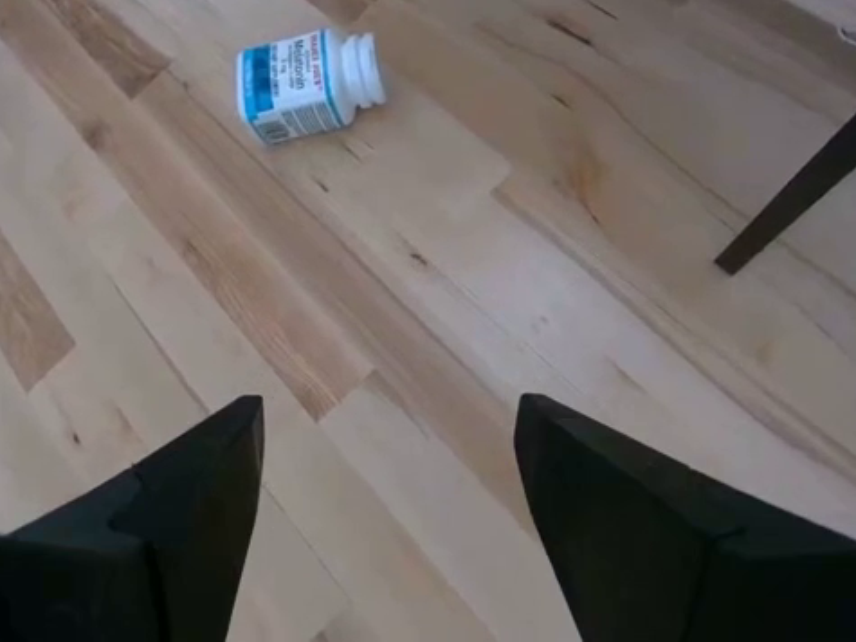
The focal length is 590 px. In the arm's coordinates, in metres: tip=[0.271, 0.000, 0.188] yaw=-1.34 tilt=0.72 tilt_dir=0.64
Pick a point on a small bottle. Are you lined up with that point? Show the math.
Small bottle: pixel (309, 74)
Where the gripper would land if lowered straight down: (495, 471)
Gap right in the image: about -0.082 m
Gap up in the image: about 0.215 m
Image right, in the arm's axes = (cos(yaw), sin(yaw)) = (cos(-1.34), sin(-1.34)) = (0.229, -0.973)
Image up, in the arm's axes = (-sin(yaw), cos(yaw)) = (0.973, 0.229)
Move = gap right * image right + gap up * image up = -0.082 * (0.229, -0.973) + 0.215 * (0.973, 0.229) = (0.190, 0.129) m
Target = tip + move = (0.271, 0.000) + (0.190, 0.129) = (0.461, 0.129) m
Distance to move = sqrt(0.190^2 + 0.129^2) = 0.230 m
Lined up (within 0.02 m)? 0.230 >= 0.02, so no
